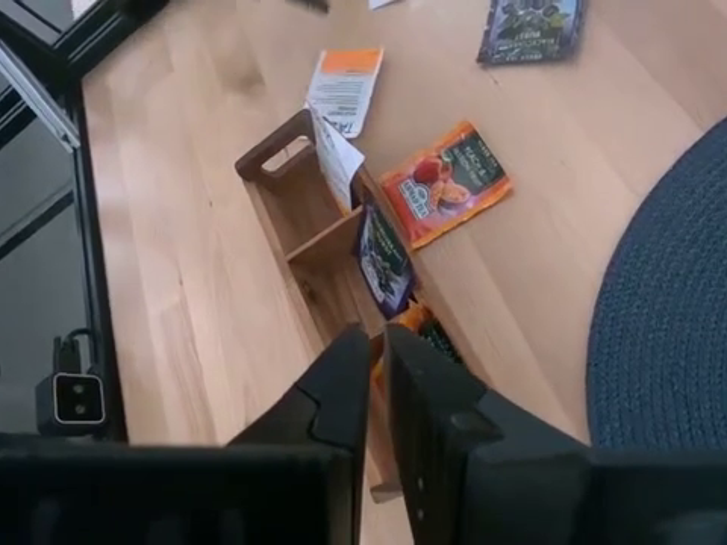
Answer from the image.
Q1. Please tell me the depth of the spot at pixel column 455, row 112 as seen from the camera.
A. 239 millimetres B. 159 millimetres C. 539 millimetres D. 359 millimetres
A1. D

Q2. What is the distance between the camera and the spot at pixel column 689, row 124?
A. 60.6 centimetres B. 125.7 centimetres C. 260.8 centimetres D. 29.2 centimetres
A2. D

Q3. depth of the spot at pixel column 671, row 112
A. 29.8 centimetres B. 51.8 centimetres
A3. A

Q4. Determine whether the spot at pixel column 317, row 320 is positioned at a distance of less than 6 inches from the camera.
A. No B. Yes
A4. A

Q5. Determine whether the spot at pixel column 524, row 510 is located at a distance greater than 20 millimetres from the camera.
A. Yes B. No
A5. A

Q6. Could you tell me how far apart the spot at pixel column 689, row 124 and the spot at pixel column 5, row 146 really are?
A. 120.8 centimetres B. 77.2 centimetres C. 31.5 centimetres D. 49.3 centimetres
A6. B

